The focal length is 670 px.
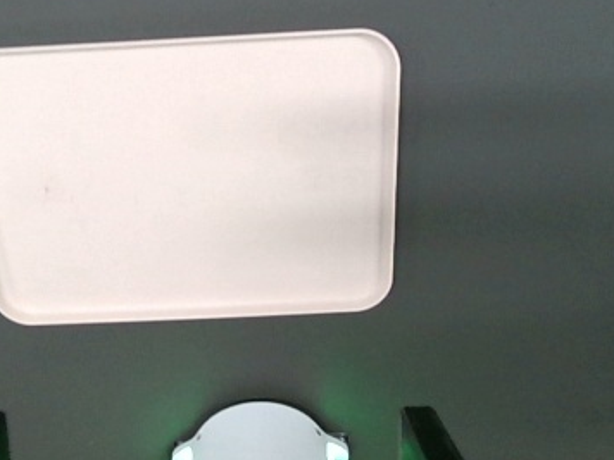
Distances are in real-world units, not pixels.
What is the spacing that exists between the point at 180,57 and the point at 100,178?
0.419 ft

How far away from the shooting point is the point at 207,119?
54.6cm

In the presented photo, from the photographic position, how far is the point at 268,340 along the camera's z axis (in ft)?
2.122

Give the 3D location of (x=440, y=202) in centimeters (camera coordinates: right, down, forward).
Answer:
(11.4, -2.4, 58.8)

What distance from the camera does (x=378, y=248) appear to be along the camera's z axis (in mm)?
606

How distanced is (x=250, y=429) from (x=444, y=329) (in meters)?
0.202

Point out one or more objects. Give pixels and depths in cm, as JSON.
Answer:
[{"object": "tray", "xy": [176, 176], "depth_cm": 56.7}]

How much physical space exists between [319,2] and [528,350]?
382 mm

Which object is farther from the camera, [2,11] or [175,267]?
[175,267]

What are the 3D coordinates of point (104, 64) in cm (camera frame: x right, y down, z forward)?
(-16.3, -13.3, 52.0)

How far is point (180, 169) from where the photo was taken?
0.565 meters

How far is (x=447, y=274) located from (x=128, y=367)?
315 mm

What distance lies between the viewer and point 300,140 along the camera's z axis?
55.6 centimetres

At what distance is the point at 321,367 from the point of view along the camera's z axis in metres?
0.663

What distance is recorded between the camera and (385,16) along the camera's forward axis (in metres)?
0.516

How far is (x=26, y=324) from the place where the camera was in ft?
2.022

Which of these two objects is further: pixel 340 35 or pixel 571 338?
pixel 571 338
